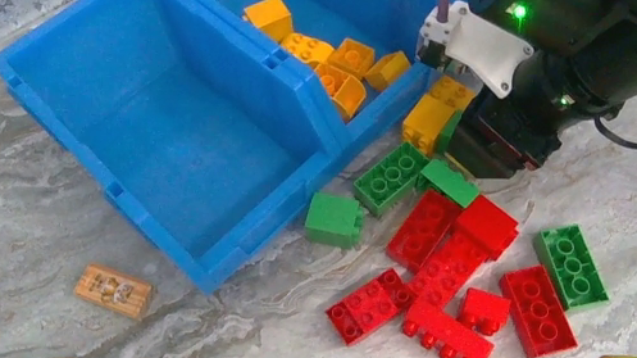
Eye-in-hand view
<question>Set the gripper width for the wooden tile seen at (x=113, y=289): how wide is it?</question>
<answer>I'd put it at 1.2 inches.</answer>
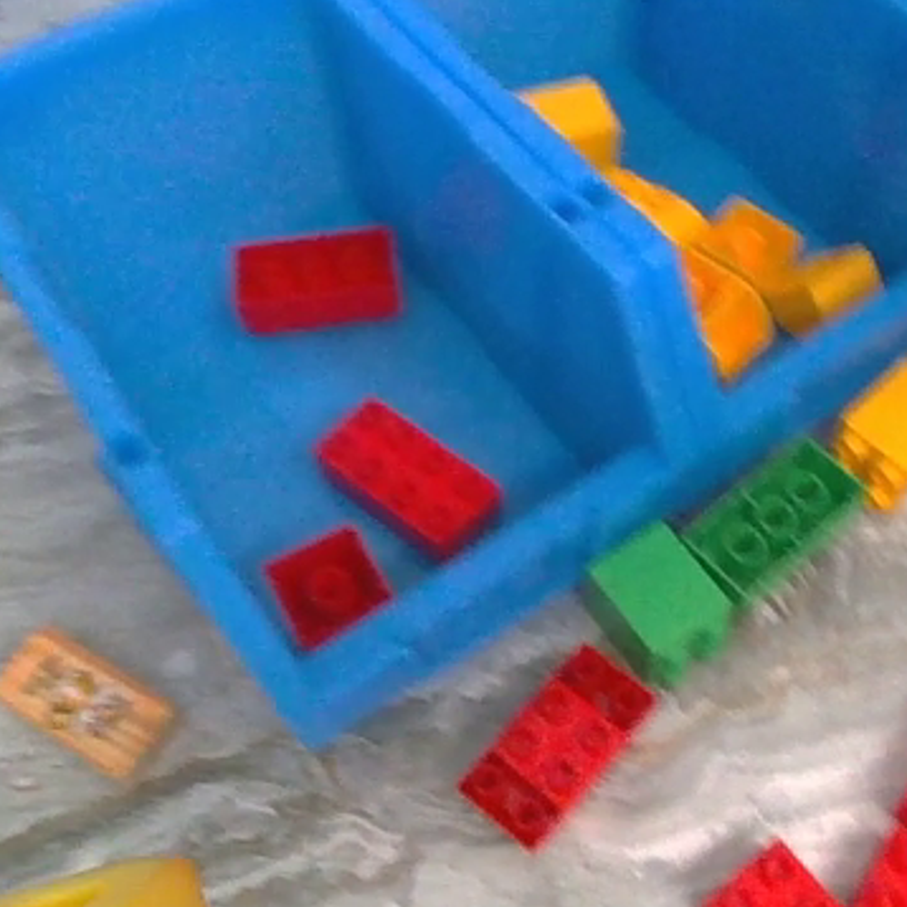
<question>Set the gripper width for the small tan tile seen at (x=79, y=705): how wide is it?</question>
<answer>I'd put it at 1.2 inches.</answer>
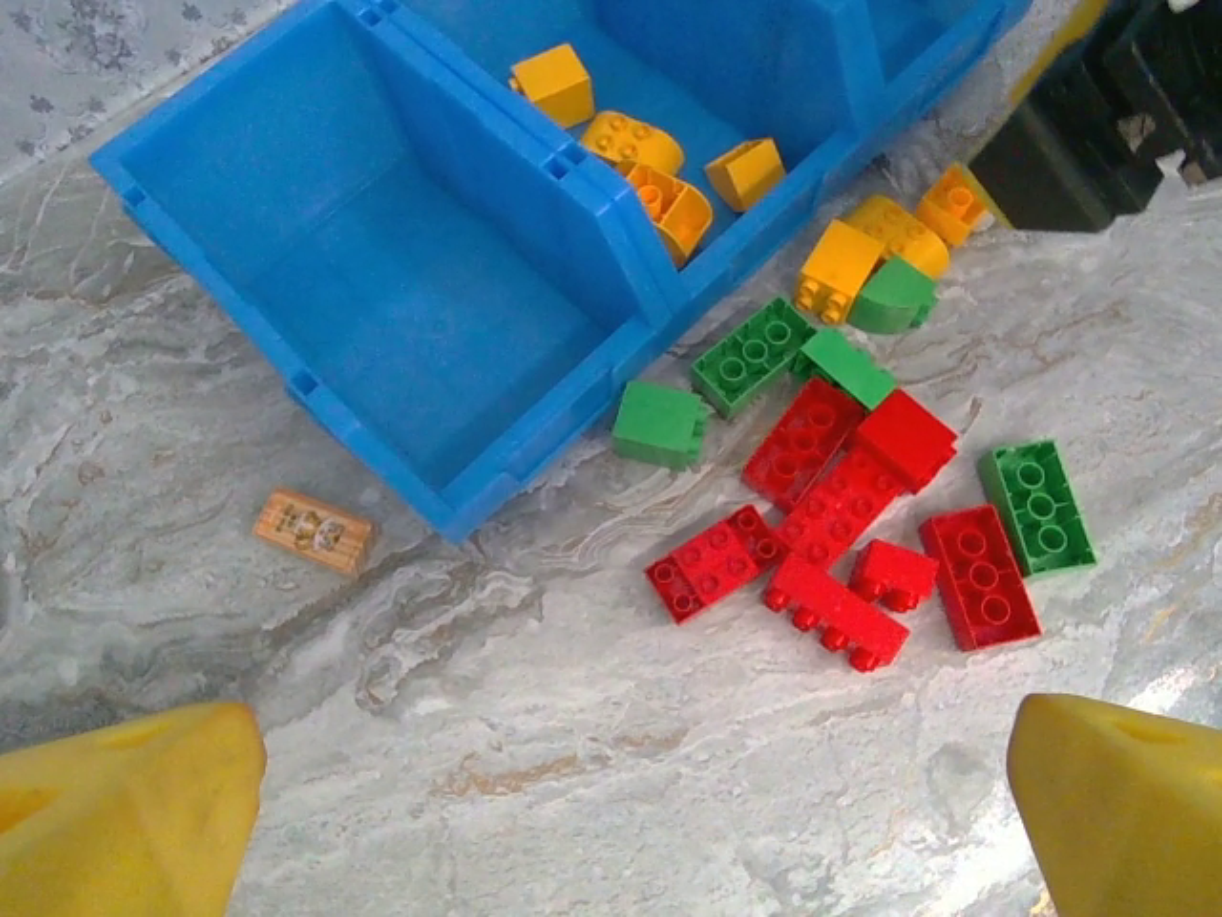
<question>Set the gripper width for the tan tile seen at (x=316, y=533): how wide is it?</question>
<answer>I'd put it at 1.1 inches.</answer>
